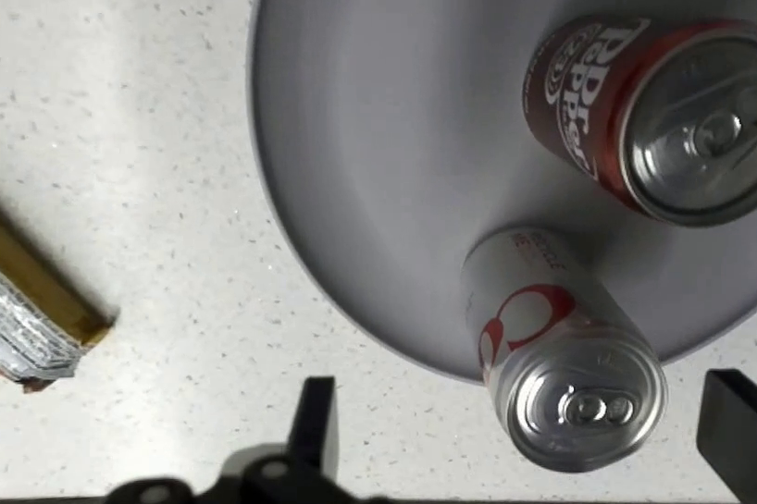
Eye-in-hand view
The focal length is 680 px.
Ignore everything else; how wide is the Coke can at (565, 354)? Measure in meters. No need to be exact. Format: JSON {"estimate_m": 0.05}
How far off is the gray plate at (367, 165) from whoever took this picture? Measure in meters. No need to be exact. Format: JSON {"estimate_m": 0.29}
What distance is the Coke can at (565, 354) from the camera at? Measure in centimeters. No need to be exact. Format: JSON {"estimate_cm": 21}
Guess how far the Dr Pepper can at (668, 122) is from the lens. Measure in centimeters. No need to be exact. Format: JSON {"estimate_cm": 18}
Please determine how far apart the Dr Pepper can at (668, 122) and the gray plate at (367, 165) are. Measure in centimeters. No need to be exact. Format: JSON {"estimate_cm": 13}
